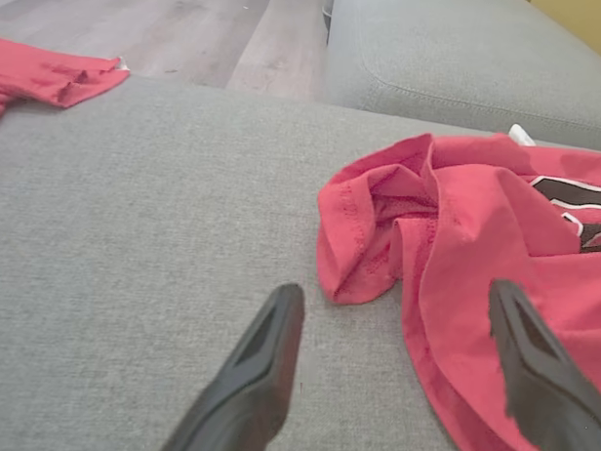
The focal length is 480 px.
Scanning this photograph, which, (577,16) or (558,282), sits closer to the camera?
(558,282)

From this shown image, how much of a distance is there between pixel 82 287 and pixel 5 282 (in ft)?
0.101

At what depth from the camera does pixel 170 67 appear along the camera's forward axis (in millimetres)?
1447

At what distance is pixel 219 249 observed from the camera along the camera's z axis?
251 millimetres

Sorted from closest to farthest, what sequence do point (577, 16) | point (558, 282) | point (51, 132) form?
point (558, 282)
point (51, 132)
point (577, 16)

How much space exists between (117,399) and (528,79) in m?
0.686

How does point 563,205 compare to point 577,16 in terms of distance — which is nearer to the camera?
point 563,205

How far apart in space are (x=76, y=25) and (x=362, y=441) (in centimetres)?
174.4

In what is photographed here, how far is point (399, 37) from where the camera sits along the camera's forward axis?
2.389 feet

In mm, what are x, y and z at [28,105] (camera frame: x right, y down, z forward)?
(-181, -80, 364)

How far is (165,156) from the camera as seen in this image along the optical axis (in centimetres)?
32.0

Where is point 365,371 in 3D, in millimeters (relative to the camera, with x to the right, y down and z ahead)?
(27, 62, 198)

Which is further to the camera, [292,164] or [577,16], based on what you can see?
[577,16]

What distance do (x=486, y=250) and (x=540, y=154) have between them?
153 millimetres

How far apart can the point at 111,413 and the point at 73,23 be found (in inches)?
67.46

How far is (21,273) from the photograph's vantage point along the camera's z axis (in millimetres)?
230

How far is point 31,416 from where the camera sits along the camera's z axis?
17.9 centimetres

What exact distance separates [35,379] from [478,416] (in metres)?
0.166

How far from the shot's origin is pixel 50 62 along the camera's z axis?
0.394 metres

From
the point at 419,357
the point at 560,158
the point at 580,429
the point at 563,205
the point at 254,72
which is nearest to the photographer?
the point at 580,429

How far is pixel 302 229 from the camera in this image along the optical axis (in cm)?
26.7

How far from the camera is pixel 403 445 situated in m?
0.174

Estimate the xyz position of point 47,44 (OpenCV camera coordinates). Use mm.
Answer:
(-683, -495, 1471)
